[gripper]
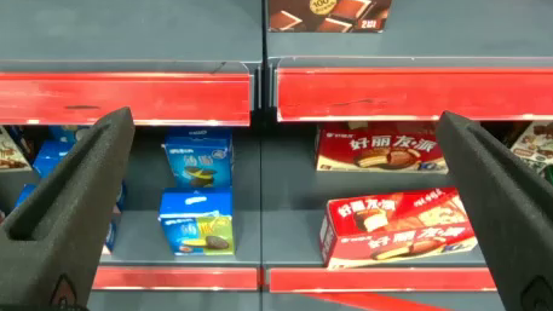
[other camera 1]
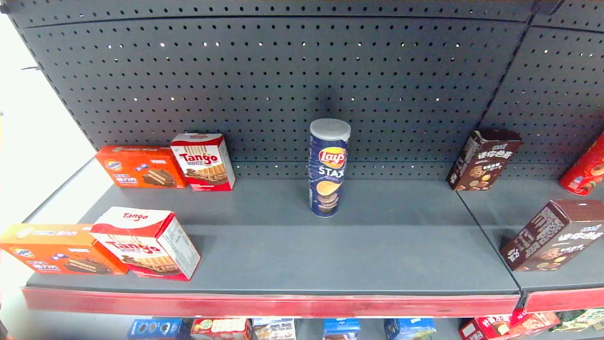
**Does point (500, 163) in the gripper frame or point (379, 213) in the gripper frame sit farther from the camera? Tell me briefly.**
Point (379, 213) in the gripper frame, it's more distant.

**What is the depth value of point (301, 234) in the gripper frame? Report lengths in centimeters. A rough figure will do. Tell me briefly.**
Around 59 cm.

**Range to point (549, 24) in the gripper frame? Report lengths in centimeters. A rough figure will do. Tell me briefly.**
It's 31 cm away.

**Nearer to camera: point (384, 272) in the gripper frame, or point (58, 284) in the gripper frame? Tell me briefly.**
Point (58, 284) in the gripper frame is closer to the camera.

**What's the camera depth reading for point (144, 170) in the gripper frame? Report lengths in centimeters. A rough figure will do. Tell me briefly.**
Somewhere near 62 cm.

